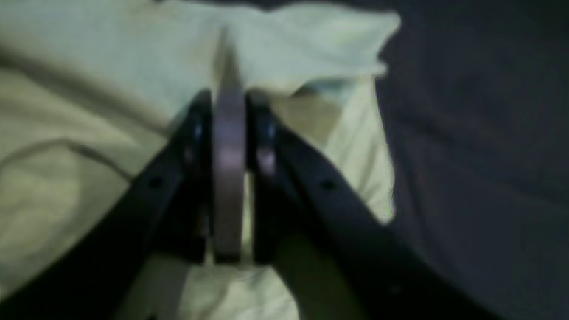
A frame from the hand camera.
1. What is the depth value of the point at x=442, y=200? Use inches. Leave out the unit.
11.7
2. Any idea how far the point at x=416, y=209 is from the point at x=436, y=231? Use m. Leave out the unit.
0.026
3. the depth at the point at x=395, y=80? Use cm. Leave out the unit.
26.7
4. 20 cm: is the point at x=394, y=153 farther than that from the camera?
Yes
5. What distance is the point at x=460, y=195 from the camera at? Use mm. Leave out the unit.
302
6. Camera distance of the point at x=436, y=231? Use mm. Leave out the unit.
302
